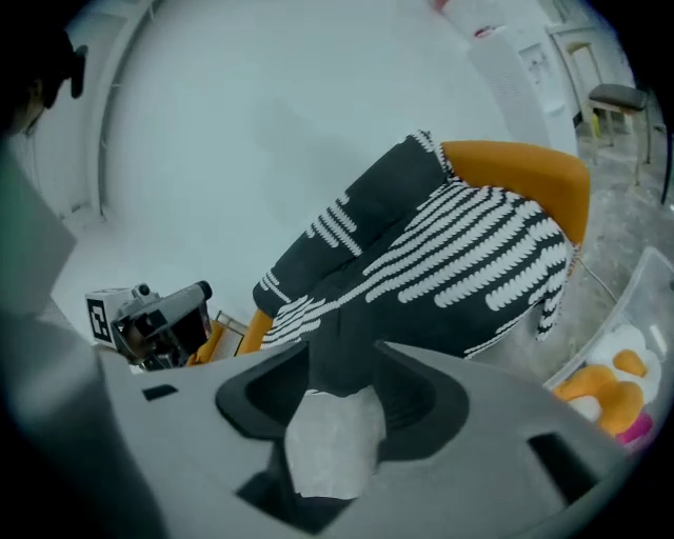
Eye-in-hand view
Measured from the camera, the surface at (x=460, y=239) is 41.0 centimeters away.
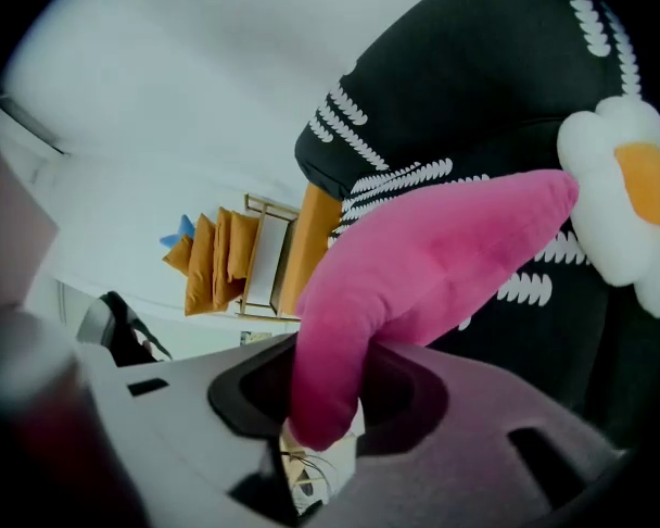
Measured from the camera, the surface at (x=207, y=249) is 76.4 centimeters away.
